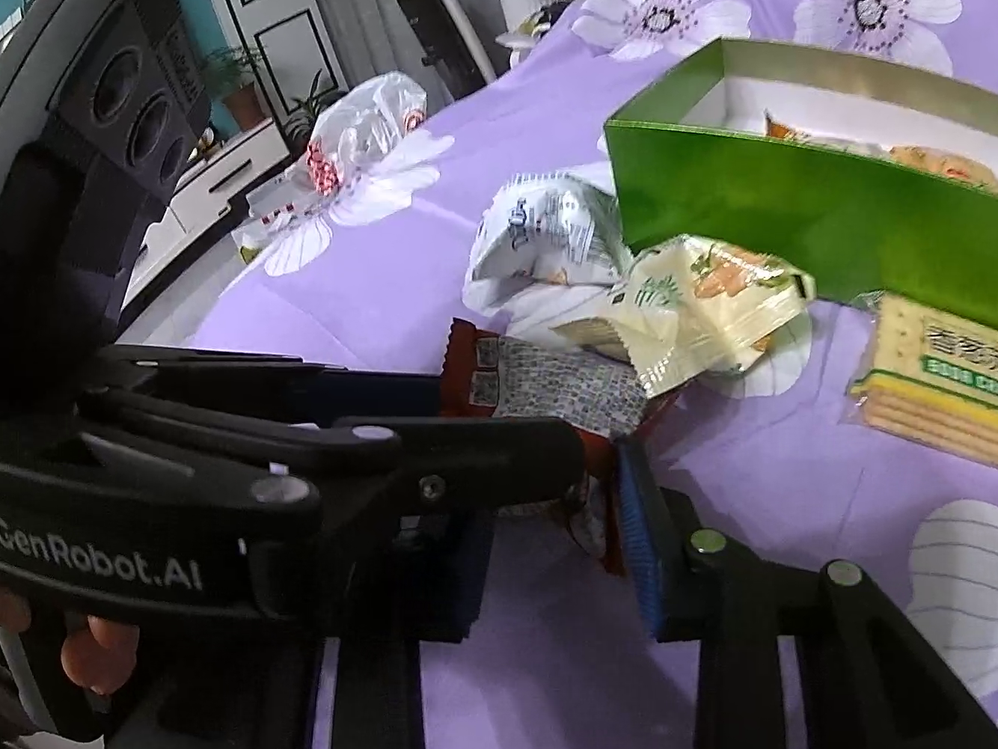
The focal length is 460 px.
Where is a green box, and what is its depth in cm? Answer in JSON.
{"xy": [860, 222], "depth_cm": 14.3}
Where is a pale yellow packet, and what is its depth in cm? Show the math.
Pixel: (723, 320)
Opposite edges: (641, 254), (740, 370)
Size in the image = sqrt((740 - 641)^2 + (370 - 254)^2) = 153 px
Physical size: about 5.5 cm
Depth = focal length * physical size / size in the image = 460 * 5.5 / 153 = 16.5 cm
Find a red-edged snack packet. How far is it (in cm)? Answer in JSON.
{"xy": [494, 374], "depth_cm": 13.5}
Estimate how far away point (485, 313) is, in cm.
21.2
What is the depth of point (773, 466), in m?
0.134
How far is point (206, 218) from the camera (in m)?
1.467
